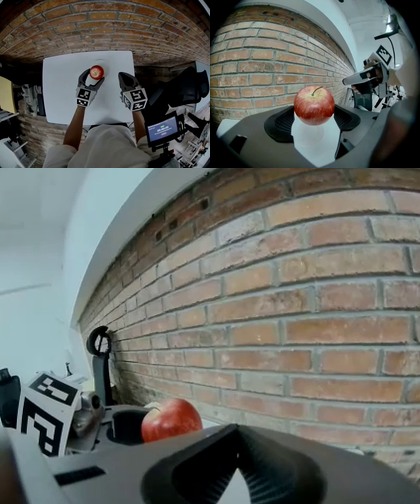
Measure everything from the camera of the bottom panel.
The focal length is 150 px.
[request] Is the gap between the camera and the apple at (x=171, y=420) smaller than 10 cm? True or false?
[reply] False.
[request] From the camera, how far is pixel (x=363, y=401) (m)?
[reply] 0.168
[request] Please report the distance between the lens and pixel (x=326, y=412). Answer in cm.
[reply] 21.9
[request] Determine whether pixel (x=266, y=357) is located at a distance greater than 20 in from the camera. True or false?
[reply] False.
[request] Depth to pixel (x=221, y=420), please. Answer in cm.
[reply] 41.1
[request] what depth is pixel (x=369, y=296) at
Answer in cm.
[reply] 15.3
